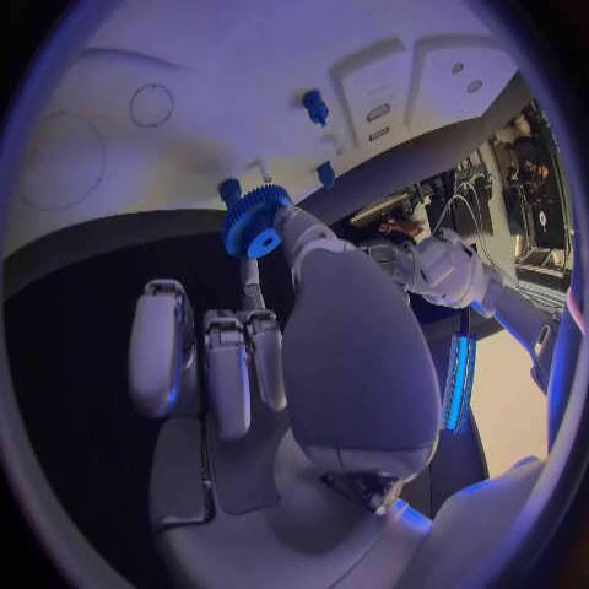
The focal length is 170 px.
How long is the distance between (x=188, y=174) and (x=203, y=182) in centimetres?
1.9

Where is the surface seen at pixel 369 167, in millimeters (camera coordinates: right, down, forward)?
(137, -173, 232)

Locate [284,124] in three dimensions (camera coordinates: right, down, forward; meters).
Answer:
(-0.004, -0.106, 0.103)

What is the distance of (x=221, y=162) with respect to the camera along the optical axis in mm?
114

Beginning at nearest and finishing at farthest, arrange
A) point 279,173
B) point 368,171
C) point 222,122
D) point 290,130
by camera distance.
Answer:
point 222,122 → point 290,130 → point 279,173 → point 368,171

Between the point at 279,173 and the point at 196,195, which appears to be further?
the point at 279,173

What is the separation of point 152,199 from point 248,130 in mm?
91

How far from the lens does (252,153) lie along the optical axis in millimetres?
122

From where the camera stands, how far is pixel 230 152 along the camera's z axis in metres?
0.11

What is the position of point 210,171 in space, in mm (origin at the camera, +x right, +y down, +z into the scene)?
(-67, -83, 116)

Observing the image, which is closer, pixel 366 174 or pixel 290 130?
pixel 290 130

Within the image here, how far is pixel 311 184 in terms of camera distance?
231 mm

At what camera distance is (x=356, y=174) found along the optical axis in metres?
0.25

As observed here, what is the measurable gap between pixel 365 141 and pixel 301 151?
0.267ft

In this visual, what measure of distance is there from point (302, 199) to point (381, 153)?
0.484 ft

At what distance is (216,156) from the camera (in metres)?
0.10

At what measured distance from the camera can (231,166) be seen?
124 millimetres

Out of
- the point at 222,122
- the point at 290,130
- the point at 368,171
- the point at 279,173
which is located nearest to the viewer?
the point at 222,122

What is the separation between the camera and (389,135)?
145mm

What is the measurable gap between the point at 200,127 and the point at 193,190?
6.3 centimetres

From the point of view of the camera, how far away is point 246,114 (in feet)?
0.27

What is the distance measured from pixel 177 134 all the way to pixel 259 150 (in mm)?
71

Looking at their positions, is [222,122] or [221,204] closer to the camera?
[222,122]
